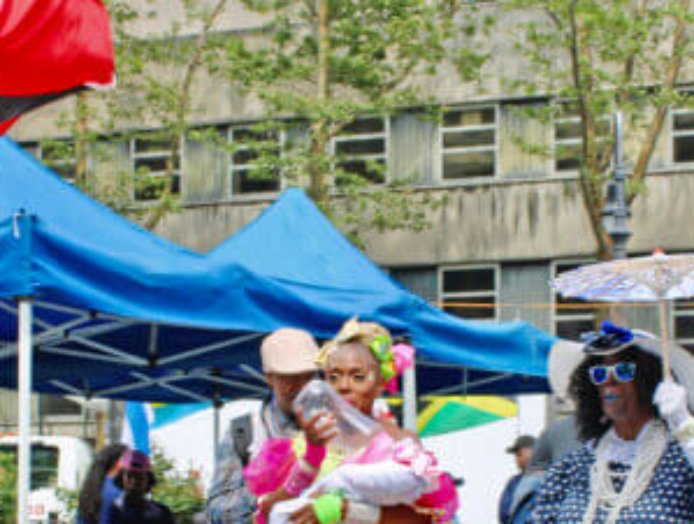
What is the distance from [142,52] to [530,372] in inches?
762

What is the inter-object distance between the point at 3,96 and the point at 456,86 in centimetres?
2777

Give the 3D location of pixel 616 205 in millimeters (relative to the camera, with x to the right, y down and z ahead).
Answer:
(3061, -646, 21357)

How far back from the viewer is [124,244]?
30.8ft

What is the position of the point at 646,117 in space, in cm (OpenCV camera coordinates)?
(481, -233, 3022)

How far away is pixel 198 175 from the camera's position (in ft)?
124

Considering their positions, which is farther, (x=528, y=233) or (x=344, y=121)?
(x=528, y=233)

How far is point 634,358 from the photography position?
6098 mm

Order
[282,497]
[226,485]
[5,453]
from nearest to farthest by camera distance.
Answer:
1. [282,497]
2. [226,485]
3. [5,453]

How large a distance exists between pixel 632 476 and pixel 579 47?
2310 centimetres

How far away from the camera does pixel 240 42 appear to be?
30.5m

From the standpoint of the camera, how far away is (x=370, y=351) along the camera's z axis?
625cm

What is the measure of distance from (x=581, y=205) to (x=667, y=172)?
1670 mm

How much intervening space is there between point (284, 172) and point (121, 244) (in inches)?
817

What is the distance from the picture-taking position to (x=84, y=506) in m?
12.5

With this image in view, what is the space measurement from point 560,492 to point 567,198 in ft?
94.1

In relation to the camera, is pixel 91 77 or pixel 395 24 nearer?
pixel 91 77

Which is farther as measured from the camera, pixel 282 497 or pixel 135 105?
pixel 135 105

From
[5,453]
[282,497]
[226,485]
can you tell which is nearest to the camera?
[282,497]

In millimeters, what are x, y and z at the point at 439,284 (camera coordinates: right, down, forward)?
(1764, 420, 35712)

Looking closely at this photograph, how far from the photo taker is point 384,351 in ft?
20.6

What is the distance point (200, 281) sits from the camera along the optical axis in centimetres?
919

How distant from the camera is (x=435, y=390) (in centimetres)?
1490
